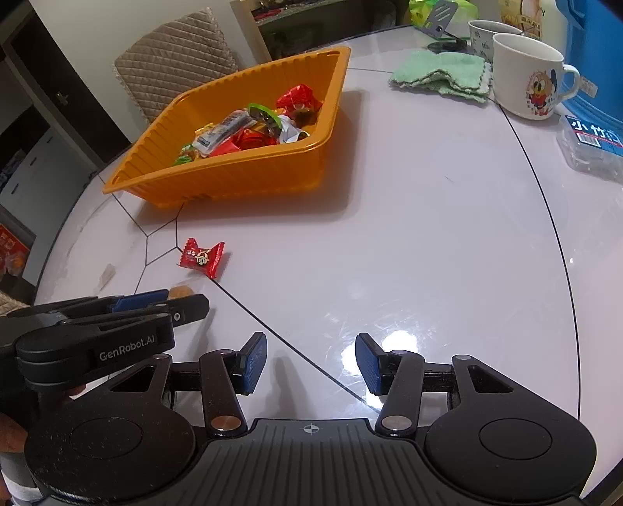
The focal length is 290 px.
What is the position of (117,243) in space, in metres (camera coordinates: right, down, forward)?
(-0.257, -0.035, 0.323)

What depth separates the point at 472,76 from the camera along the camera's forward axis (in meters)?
0.252

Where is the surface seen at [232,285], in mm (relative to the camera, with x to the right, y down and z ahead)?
(-64, 13, 230)

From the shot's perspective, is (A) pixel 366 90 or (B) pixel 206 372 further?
(A) pixel 366 90

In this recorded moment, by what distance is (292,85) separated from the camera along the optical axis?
32.1 cm

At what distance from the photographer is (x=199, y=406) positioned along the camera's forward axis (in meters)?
0.184

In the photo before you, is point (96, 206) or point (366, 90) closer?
point (366, 90)

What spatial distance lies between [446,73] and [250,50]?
1.184 metres

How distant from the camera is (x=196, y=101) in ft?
1.187

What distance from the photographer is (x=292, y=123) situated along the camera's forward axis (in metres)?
0.309

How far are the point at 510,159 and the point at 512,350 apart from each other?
0.584ft

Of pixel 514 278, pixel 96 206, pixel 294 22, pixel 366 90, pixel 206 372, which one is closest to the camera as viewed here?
pixel 206 372

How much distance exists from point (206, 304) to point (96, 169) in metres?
3.337

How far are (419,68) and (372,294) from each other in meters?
0.302

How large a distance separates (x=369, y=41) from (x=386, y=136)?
0.359 metres

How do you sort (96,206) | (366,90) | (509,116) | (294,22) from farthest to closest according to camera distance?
(294,22) → (96,206) → (366,90) → (509,116)

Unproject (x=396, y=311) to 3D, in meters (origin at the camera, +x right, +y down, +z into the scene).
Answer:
(0.055, 0.027, 0.181)

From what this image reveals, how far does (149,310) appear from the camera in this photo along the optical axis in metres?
0.153

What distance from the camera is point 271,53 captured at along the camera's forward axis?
0.932 meters

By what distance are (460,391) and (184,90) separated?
4.015 feet

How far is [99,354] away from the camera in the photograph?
0.326 ft

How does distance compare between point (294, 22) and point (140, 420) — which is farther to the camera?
point (294, 22)

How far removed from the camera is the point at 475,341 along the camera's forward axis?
156 millimetres
